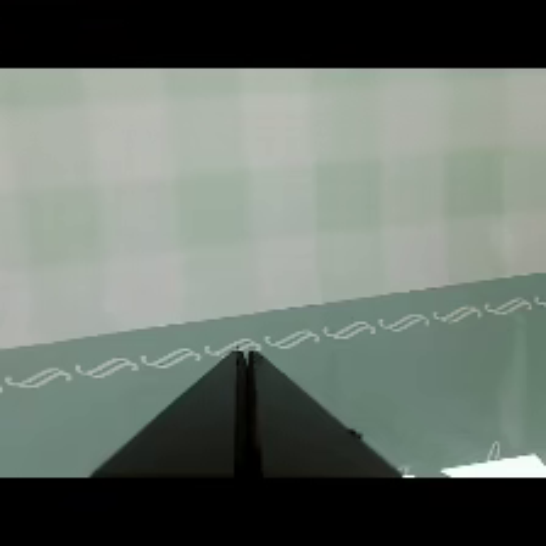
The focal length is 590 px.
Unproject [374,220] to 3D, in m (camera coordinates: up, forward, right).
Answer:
(0.036, 0.338, 0.069)

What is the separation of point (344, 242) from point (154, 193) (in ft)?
0.363

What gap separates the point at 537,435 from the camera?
386mm

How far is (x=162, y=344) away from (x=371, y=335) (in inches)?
4.87

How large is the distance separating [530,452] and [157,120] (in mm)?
316

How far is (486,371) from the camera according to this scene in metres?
0.370

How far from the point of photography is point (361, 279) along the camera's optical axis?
0.342 m

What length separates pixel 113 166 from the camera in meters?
0.302

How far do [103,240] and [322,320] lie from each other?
0.431 feet

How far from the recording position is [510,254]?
362 millimetres

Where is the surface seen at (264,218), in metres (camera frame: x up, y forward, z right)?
(0.036, 0.324, 0.006)

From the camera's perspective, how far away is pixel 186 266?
1.044ft

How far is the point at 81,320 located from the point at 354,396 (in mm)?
165

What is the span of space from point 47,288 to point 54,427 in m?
0.076

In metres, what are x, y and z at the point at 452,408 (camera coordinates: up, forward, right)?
(-0.079, 0.369, 0.125)

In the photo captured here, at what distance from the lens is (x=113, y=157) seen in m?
0.301

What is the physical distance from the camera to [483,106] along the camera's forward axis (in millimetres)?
342

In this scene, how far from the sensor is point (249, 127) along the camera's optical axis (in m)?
0.315
